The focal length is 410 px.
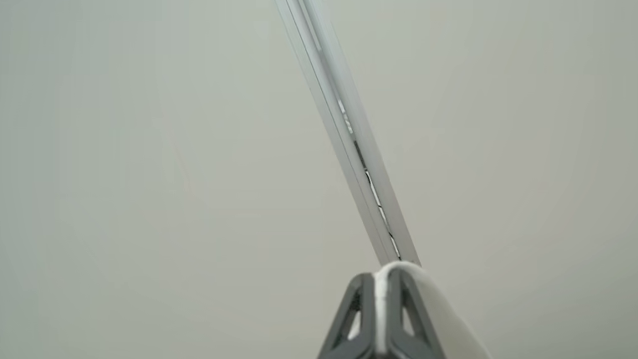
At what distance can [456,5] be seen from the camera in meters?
0.65

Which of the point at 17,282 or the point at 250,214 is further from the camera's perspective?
the point at 17,282

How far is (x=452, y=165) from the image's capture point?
0.68 meters

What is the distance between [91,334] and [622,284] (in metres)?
1.04

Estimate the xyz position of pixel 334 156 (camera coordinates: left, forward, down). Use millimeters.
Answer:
(-31, 734, -39)

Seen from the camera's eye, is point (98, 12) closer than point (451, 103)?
No

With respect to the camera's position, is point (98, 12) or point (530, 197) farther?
point (98, 12)

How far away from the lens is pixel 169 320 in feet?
2.81

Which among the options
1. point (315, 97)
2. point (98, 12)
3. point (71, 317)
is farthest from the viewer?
point (71, 317)

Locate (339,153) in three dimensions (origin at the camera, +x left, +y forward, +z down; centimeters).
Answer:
(-3.8, 73.2, -4.3)

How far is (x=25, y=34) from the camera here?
2.828 ft

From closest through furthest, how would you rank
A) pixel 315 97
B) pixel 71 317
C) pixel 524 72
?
pixel 524 72
pixel 315 97
pixel 71 317

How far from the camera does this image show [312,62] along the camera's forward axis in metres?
0.73

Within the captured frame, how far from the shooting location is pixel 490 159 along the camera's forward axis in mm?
663

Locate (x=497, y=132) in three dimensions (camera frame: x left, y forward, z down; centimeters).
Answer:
(-29.4, 65.5, -7.7)

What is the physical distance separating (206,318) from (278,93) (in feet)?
1.51

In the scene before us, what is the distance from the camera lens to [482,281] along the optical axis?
68.9 centimetres

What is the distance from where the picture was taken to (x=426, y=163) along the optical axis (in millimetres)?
696

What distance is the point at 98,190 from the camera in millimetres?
862

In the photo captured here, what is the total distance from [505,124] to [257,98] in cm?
42.4

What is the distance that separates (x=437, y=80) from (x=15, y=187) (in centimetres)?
86.0

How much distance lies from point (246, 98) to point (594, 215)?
0.62 metres

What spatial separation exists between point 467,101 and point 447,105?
3.3 centimetres
